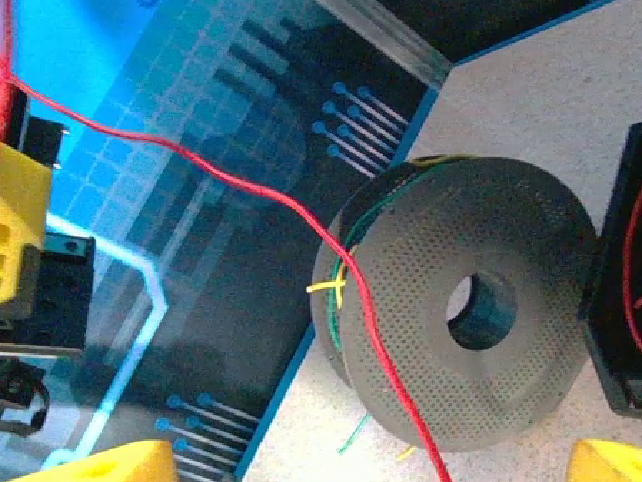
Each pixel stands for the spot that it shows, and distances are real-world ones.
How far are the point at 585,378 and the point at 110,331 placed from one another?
627 millimetres

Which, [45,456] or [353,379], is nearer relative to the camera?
[353,379]

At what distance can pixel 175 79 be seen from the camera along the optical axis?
2.650 ft

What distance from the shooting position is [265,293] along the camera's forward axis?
2.830ft

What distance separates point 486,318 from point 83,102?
24.31 inches

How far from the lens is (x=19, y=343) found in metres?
0.231

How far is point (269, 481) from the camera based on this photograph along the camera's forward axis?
723mm

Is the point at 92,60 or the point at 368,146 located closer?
the point at 92,60

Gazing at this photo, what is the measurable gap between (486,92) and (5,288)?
665 millimetres

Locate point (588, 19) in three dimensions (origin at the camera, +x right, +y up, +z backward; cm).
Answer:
(30.2, 25.0, -61.5)

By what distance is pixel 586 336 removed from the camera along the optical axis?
314 millimetres

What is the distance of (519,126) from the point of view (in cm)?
62.6

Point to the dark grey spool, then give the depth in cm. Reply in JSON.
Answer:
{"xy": [475, 305], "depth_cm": 41.6}

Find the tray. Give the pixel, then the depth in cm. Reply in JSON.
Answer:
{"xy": [614, 271], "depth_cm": 32.1}

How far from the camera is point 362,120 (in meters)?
0.911

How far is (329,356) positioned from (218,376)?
1.587ft

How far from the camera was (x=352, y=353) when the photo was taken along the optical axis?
33.6cm

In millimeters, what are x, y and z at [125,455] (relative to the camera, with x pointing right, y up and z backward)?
(-29, -32, -85)
